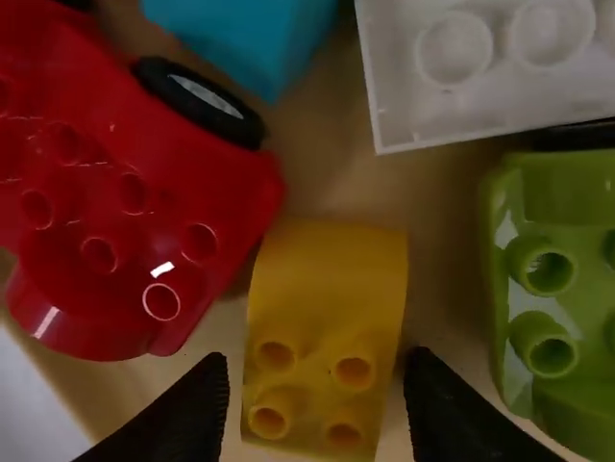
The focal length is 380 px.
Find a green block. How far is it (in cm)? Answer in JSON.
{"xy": [567, 279], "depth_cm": 6.4}
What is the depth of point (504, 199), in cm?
6.6
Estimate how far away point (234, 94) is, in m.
0.083
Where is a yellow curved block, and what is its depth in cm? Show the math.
Position in the image: (327, 290)
Edges: (247, 329), (397, 349)
Size in the image = √((397 − 247)² + (349 − 329)²) = 151 px
True size ≈ 3.1 cm
Distance from the camera = focal length × true size / size in the image = 380 × 3.1 / 151 = 7.8 cm
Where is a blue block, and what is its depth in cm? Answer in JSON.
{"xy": [260, 39], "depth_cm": 6.1}
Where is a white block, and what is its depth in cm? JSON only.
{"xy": [480, 67], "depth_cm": 5.8}
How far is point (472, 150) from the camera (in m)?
0.079
